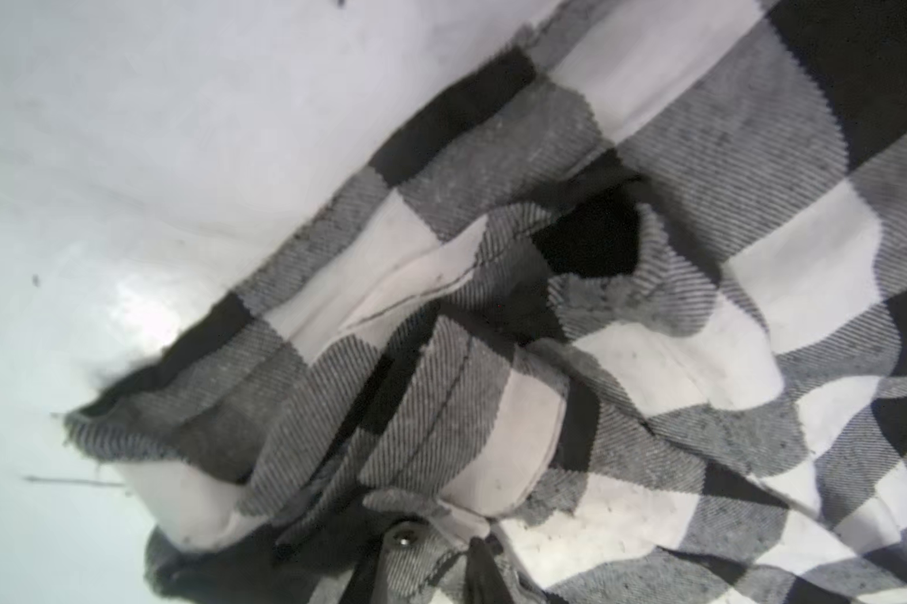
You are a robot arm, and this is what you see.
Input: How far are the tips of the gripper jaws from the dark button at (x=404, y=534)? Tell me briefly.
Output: roughly 12 mm
